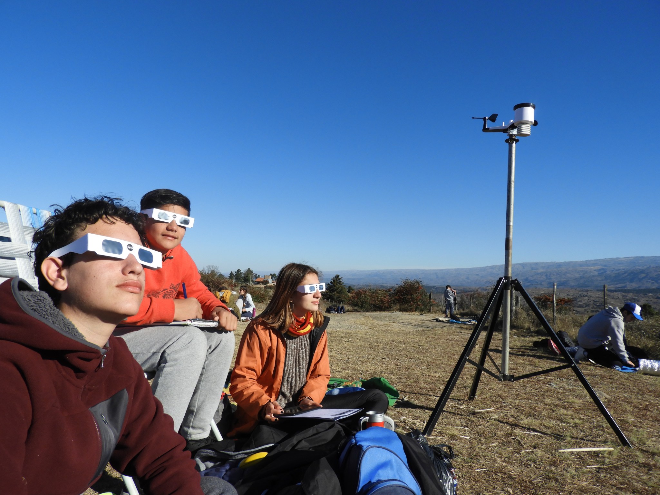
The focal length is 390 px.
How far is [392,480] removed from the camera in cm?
172

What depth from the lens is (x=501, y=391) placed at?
5.16 meters

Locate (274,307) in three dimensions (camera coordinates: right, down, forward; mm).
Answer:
(-441, 482, 3131)

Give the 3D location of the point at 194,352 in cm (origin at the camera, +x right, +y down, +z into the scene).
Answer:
(-78, 60, 225)

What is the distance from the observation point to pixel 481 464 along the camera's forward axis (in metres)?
3.08

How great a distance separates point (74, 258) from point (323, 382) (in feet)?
7.40

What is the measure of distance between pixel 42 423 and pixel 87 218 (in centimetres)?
67

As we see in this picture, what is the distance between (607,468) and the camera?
3057 mm

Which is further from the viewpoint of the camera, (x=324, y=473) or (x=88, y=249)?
(x=324, y=473)

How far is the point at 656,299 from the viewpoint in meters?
42.8

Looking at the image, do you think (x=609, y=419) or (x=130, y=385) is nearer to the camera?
(x=130, y=385)

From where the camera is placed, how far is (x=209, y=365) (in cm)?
253

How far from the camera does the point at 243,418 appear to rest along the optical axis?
9.55ft

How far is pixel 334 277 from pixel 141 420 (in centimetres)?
2478

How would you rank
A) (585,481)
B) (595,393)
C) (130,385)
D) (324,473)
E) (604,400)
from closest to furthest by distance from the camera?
(130,385)
(324,473)
(585,481)
(595,393)
(604,400)

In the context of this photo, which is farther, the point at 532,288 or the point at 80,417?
the point at 532,288

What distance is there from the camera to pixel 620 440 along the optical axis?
136 inches

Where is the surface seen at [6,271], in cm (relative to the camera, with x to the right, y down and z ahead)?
(-251, 19, 305)

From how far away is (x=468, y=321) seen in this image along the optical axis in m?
14.8

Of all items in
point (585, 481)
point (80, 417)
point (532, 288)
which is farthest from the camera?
point (532, 288)

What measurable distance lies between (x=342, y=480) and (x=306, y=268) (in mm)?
1733

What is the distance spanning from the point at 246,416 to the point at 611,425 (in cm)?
317

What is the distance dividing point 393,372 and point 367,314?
12.0 meters
